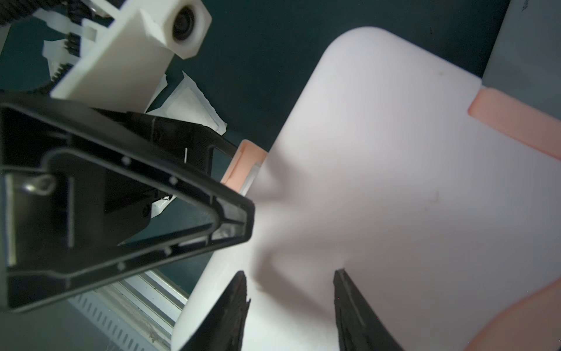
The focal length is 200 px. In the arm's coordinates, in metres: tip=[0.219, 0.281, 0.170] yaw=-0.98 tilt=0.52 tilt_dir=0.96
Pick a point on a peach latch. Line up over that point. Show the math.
Peach latch: pixel (243, 164)
Going straight down, the gripper lands at: (289, 274)
Offset right in the image ≈ -0.047 m
Offset up in the image ≈ 0.058 m
Image right, in the arm's axes = (cos(yaw), sin(yaw)) = (cos(-0.98), sin(-0.98)) = (0.557, -0.830)
Image up, in the arm's axes = (-sin(yaw), cos(yaw)) = (0.830, 0.557)
Move = offset right · image right + offset up · image up = -0.047 · (0.557, -0.830) + 0.058 · (0.830, 0.557) = (0.022, 0.071) m
New position = tip + move = (0.219, 0.281) + (0.022, 0.071) = (0.241, 0.352) m
Length of the move = √(0.022² + 0.071²) = 0.074 m
Lined up before moving (within 0.02 m)? 0.074 ≥ 0.02, so no
